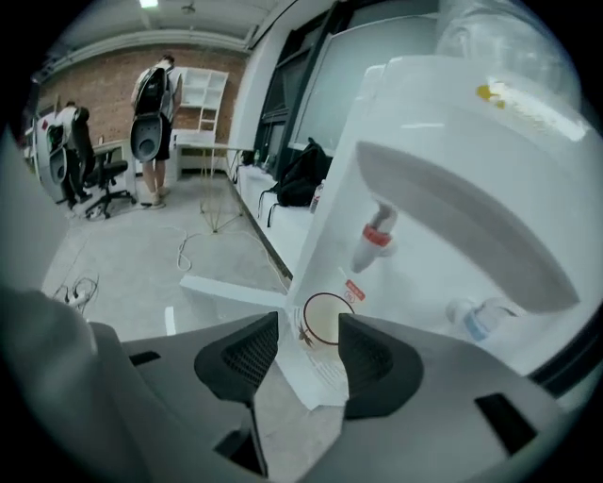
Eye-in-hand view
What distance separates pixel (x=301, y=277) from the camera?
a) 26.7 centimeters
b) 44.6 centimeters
a
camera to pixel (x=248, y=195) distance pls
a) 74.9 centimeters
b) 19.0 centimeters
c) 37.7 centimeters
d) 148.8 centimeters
d
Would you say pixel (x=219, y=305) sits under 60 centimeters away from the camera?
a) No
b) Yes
b
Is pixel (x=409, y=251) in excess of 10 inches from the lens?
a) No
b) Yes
a
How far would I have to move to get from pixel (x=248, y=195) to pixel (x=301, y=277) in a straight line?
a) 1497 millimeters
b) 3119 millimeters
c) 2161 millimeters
a
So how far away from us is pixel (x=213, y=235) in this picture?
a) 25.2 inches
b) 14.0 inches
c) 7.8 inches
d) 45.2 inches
d
